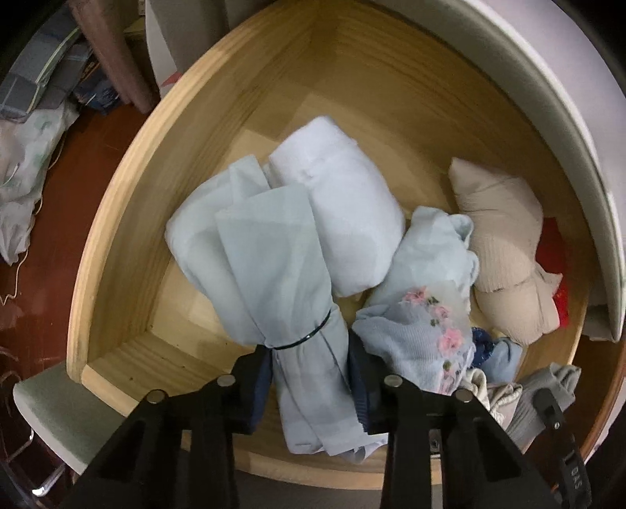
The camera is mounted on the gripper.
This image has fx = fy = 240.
Please give distance of the spot at pixel <451, 450> from the spot at pixel <198, 156>. (in centimetres)

16.2 centimeters.

Are the camera and the spot at pixel <244, 325> separated by more than 3.9 centimeters? Write 1 for yes and 0 for no.

1

The spot at pixel <295, 64> vs the spot at pixel <198, 156>, which is nearer the lens?

The spot at pixel <198, 156>.

distance from camera to the spot at pixel <115, 210>? (in centimetres)

6.7 centimeters.

